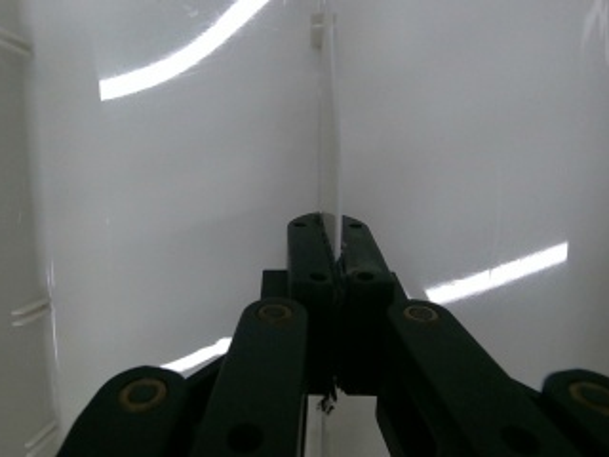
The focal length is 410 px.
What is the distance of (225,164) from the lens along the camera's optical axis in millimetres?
173

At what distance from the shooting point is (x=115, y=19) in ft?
0.555

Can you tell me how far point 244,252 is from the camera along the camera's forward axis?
17.6 cm

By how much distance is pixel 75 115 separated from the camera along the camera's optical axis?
0.173m

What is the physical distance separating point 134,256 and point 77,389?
0.069 m

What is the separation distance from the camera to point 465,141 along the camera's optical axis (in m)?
0.167

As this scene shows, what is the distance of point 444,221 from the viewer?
170 mm

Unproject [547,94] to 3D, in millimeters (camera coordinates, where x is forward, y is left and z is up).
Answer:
(165, -95, 53)

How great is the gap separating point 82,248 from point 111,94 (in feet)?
0.224

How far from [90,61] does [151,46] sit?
1.08 inches

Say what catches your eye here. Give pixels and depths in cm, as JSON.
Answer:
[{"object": "white plastic bin", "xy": [172, 191], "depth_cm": 17.5}]

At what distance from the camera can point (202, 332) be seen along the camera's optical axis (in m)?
0.180

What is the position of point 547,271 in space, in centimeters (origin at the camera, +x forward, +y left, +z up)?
(17.1, -9.9, -1.8)

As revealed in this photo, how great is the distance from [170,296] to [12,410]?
7.9 centimetres

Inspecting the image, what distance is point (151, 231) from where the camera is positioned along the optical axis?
0.177 metres

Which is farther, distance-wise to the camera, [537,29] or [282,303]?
[537,29]

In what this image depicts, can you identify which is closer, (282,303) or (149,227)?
(282,303)
